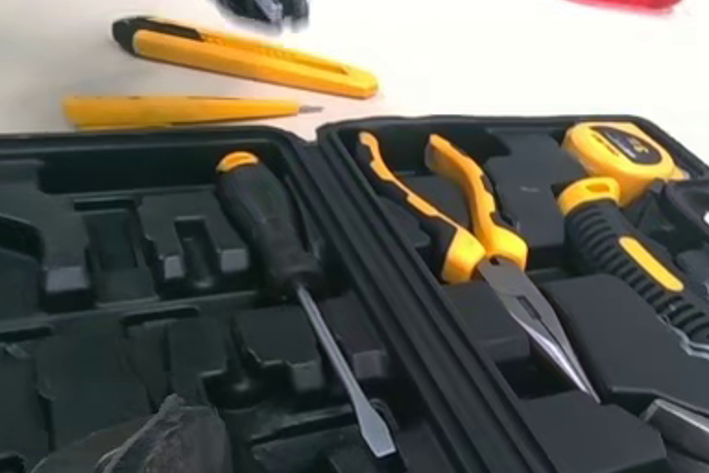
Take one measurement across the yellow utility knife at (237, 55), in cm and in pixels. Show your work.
Real span: about 14.9 cm
Endpoints: (114, 31), (380, 84)
Span in pixels = sqrt((380 - 114)^2 + (84 - 31)^2) = 271 px
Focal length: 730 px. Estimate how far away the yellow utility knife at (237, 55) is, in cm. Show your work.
Depth = focal length * real span / span in pixels = 730 * 14.9 / 271 = 40.1 cm
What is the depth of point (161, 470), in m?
0.08
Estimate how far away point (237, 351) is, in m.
0.22
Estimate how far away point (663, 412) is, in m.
0.22
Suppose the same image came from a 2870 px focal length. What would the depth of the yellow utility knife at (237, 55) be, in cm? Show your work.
Depth = focal length * real span / span in pixels = 2870 * 14.9 / 271 = 157.8 cm
